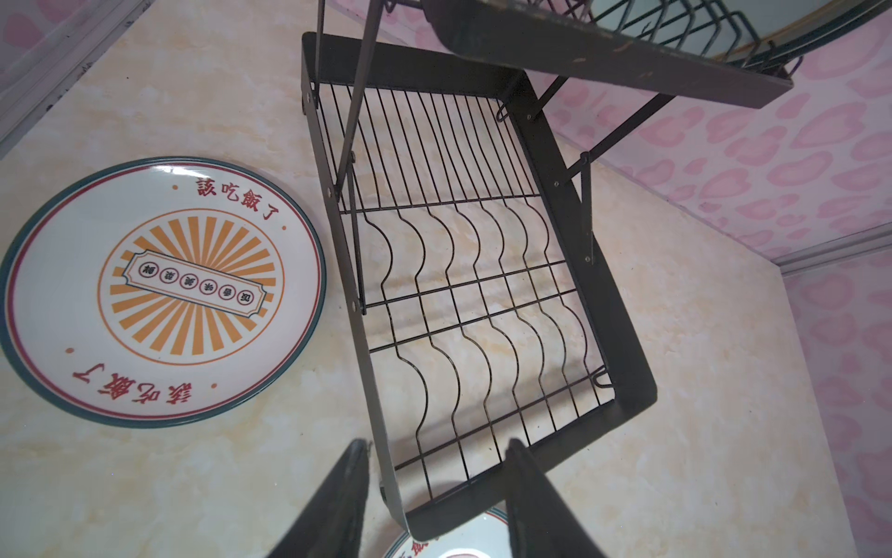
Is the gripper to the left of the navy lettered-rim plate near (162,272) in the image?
No.
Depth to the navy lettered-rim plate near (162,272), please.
249 mm.
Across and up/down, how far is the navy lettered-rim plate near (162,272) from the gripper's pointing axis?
Left: 218 mm / down: 20 mm.
